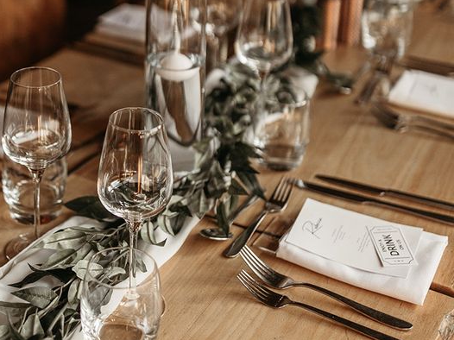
the wine glass @ (x=34, y=130) aperture needed: 0.07 meters
length of the white paper card @ (x=346, y=236): 0.14 meters
camera range to the white paper card @ (x=346, y=236): 1.43 meters
distance from the wine glass @ (x=34, y=130) to the silver fork @ (x=289, y=283): 0.31 meters
the wine glass @ (x=34, y=130) end-to-end length: 0.19 meters
